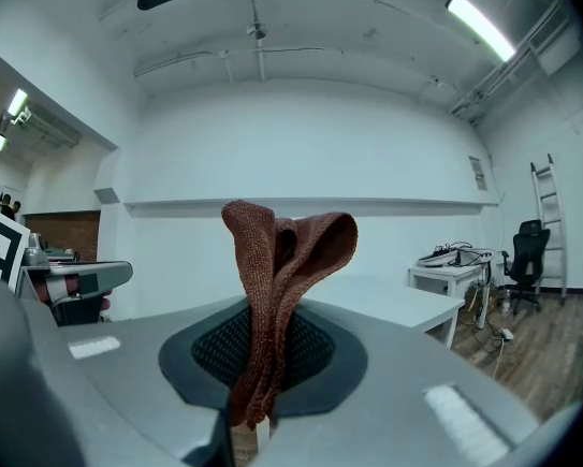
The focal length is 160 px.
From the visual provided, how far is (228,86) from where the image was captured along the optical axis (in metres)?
1.36

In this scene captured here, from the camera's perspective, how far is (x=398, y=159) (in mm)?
1457

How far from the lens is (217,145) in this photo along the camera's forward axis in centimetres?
129.4

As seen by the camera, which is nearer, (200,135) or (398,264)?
(200,135)

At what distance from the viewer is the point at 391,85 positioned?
1480 mm

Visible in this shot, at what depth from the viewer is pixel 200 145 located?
1279mm

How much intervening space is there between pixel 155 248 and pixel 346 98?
8.817ft

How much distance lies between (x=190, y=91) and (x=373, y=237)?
269.6 cm

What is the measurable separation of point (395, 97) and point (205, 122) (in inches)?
96.25

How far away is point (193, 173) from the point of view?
1.25 metres

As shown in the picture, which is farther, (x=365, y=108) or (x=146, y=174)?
(x=365, y=108)

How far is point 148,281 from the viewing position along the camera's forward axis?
128.1 centimetres

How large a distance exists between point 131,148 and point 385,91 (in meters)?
3.30

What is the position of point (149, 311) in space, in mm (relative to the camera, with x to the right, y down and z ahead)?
(-1458, 881, 1262)

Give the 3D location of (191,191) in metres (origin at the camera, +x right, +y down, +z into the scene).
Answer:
(-0.886, -0.363, 1.239)

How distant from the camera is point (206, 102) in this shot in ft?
4.33

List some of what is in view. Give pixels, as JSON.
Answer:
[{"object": "brown cloth", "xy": [282, 259]}]
